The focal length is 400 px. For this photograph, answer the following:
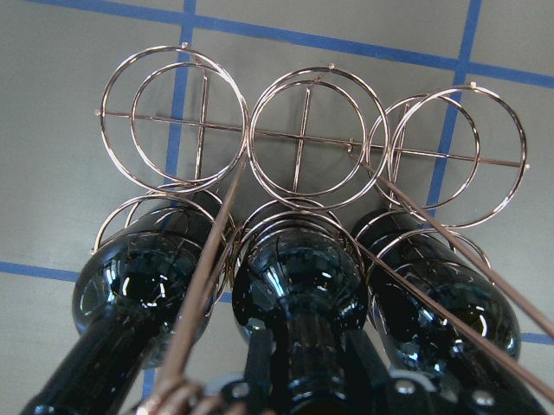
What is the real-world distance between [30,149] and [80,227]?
8.0 centimetres

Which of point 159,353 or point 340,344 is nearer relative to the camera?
point 340,344

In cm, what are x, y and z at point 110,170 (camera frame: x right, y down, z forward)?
(-15.2, -3.0, 35.4)

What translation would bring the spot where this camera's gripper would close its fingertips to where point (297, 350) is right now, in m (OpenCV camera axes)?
(-0.006, -0.009, -0.020)

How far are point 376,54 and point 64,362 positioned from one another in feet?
1.031

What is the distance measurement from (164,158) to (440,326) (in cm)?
25.8

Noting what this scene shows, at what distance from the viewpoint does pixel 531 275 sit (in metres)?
0.382

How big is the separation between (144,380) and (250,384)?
1.081ft

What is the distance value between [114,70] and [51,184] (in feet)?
0.381

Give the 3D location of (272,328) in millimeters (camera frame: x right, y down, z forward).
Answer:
(-4, 54, 175)

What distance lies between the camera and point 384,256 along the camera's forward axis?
0.268 meters

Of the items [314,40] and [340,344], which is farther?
[314,40]

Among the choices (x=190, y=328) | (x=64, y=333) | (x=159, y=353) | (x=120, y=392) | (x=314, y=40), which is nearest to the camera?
(x=120, y=392)

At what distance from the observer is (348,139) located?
35.4 centimetres

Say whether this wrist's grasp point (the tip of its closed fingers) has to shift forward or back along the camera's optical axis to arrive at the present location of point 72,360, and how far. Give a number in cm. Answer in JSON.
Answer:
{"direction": "back", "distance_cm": 2.0}

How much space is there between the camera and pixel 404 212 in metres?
0.327

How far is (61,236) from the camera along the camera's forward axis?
0.364 m

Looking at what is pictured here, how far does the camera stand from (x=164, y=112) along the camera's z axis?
346 mm

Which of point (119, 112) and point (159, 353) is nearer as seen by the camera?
point (159, 353)

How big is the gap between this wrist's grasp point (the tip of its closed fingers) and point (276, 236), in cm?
7.8

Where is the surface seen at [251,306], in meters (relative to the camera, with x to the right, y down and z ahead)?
(-0.015, 0.051, 0.199)

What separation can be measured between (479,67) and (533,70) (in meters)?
0.048

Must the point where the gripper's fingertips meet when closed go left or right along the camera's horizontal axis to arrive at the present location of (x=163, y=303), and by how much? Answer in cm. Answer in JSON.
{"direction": "left", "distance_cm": 6.8}

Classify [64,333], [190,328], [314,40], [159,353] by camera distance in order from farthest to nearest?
1. [64,333]
2. [314,40]
3. [159,353]
4. [190,328]

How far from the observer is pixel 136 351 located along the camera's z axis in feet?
0.520

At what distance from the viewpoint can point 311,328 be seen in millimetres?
155

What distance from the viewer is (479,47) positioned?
342mm
